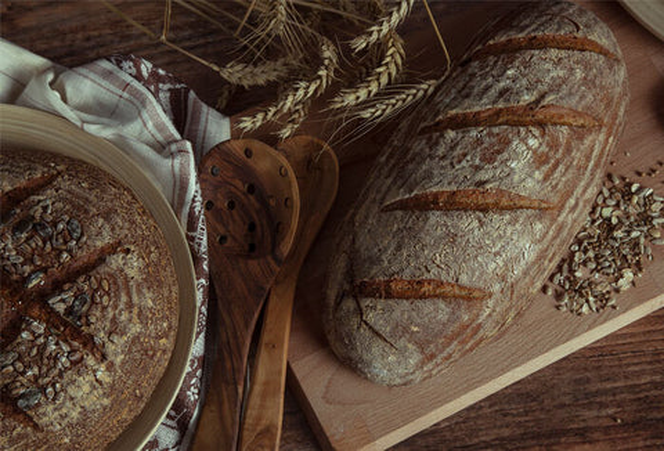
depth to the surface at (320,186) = 74.1 centimeters
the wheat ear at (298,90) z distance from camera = 69.9 centimeters
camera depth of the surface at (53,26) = 79.9 centimeters
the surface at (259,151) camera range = 71.8 centimeters
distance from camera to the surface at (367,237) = 68.0 centimeters
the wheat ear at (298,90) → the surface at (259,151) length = 5.4 centimeters
